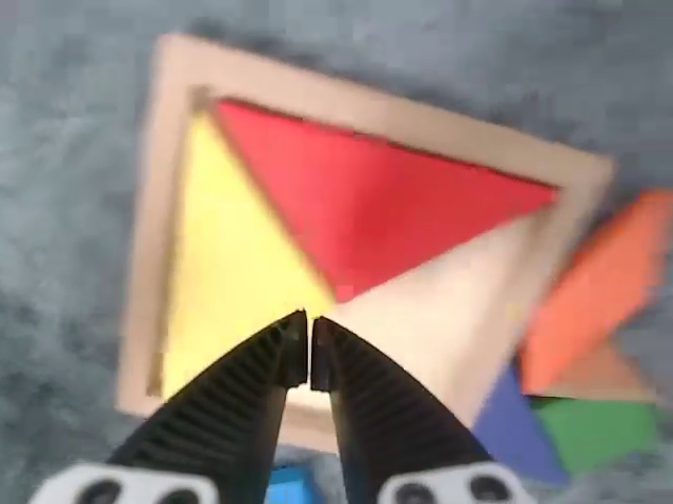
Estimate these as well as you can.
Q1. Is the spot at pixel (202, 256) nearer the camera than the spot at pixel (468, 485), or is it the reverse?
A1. the spot at pixel (468, 485)

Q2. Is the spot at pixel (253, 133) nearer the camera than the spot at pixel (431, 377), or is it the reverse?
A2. the spot at pixel (253, 133)

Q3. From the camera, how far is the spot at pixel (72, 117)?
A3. ~0.139 m

